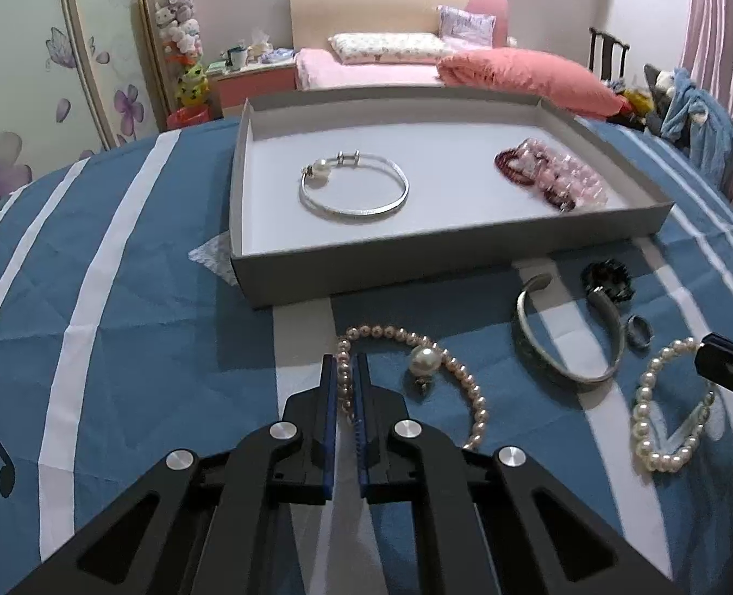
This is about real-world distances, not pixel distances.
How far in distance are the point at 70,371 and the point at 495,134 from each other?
0.374m

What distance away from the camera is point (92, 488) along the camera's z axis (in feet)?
0.287

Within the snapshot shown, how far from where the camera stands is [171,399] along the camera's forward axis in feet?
0.391

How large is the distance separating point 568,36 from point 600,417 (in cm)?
311.3

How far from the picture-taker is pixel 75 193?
22.0cm

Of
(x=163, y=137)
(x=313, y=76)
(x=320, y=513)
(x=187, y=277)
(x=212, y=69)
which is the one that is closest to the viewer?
(x=320, y=513)

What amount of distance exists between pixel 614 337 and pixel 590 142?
227 millimetres

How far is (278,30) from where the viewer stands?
57.45 inches

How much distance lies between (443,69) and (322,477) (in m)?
1.614

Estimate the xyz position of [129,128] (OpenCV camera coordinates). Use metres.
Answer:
(-1.131, -0.804, 1.155)

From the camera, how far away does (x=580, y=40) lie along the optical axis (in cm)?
174.4

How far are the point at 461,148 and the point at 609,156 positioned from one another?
15.5 centimetres

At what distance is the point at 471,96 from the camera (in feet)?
0.933

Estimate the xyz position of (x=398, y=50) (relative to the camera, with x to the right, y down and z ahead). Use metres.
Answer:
(0.183, -1.249, 1.362)

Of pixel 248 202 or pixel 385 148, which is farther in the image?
pixel 385 148

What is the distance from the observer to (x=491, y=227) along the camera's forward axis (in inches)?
5.57

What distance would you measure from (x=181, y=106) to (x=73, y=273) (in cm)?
205.9

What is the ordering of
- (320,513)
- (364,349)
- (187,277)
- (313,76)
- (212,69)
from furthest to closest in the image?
(212,69) → (313,76) → (187,277) → (364,349) → (320,513)

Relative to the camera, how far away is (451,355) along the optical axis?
0.139 m

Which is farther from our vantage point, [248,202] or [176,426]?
[248,202]

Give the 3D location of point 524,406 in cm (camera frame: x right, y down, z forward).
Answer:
(6.7, 4.6, 12.4)

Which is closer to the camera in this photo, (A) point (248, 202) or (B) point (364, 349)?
(B) point (364, 349)

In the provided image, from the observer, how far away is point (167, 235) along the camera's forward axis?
0.594 ft
